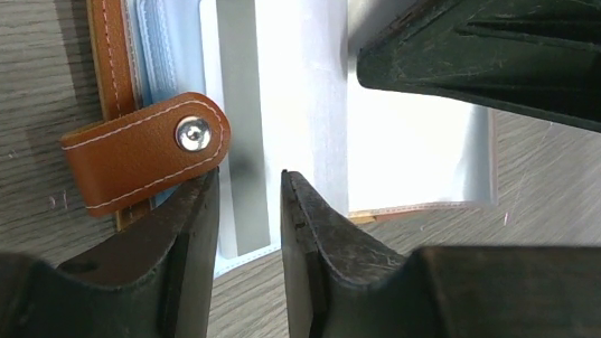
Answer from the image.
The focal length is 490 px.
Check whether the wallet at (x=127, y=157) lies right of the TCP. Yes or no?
no
